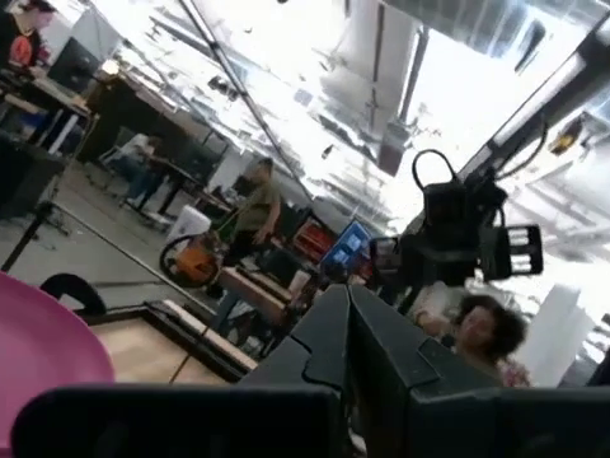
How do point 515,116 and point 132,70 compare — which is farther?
point 132,70

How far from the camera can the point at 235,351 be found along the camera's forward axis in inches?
34.37

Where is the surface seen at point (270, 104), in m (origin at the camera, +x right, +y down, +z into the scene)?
(-0.458, -1.631, 5.441)

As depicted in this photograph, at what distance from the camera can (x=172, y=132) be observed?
545.4 centimetres

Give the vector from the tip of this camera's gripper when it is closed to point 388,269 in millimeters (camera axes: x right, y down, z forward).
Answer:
(84, 26, 367)

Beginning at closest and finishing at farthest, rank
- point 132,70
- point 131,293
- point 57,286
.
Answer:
point 57,286 → point 131,293 → point 132,70

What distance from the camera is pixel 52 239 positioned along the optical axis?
3.38 m

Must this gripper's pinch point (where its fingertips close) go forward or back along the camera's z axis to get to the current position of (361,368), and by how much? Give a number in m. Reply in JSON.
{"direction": "back", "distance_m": 0.023}

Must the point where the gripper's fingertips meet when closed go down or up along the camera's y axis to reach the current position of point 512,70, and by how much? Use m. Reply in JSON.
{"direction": "up", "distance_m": 0.999}

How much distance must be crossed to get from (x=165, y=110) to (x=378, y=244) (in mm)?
5462

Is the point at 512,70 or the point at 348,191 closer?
the point at 512,70

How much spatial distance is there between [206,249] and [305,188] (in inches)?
65.47

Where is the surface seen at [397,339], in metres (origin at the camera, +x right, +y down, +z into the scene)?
(0.016, 0.020, 0.073)

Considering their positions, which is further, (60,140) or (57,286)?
(60,140)

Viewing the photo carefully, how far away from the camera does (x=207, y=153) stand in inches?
218.79

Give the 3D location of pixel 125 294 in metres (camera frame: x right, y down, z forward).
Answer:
(-1.407, 0.513, 3.238)

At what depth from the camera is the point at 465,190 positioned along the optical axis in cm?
47.4

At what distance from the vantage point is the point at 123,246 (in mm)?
4257

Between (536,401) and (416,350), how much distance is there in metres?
0.04

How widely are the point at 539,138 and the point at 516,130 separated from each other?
148 mm

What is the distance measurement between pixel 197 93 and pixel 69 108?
1758 millimetres

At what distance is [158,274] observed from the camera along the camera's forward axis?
4.14m

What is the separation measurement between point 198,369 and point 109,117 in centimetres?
541.5

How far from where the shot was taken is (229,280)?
1.83 meters

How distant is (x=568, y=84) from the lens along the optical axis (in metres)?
1.79

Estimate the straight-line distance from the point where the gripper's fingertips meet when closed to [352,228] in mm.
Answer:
3205

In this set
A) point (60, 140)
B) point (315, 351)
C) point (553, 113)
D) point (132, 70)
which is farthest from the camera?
point (132, 70)
